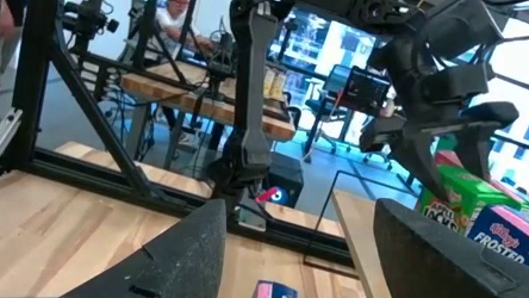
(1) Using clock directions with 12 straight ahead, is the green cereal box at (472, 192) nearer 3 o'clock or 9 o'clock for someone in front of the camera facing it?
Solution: 9 o'clock
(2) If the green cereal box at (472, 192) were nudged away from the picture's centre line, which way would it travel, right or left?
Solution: right
